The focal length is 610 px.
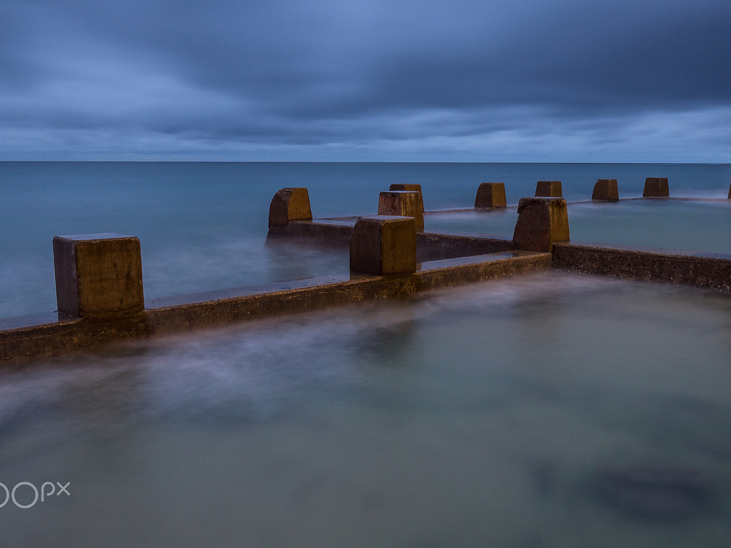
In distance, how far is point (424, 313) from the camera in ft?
20.6

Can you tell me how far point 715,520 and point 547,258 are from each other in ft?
20.7

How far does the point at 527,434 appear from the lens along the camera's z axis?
11.7 ft

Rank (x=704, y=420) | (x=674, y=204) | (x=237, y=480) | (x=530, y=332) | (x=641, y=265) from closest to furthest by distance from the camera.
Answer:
1. (x=237, y=480)
2. (x=704, y=420)
3. (x=530, y=332)
4. (x=641, y=265)
5. (x=674, y=204)

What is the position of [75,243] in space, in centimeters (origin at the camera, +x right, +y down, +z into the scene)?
(-222, -24, 475)

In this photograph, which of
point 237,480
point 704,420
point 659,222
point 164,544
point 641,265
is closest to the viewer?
point 164,544

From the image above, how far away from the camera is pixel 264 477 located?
310 centimetres

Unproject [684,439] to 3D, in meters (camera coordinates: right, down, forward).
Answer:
(1.82, 0.95, 3.43)

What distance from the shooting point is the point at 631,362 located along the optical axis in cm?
474

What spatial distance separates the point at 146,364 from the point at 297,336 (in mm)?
1305

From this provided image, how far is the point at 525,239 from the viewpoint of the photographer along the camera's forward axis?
357 inches

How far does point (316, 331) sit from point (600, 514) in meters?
3.22

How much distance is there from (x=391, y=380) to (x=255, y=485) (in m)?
1.62

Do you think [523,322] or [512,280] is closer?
[523,322]

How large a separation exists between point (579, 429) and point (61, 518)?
275 centimetres

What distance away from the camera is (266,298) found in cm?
589

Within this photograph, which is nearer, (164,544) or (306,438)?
(164,544)

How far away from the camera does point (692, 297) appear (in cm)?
699

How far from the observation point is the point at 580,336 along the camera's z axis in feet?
18.1

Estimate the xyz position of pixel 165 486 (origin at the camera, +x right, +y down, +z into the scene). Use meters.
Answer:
(-0.97, 1.03, 3.03)

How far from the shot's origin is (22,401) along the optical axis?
396cm

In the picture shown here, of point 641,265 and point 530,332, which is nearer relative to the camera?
point 530,332

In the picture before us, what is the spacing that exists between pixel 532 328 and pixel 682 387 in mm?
1700
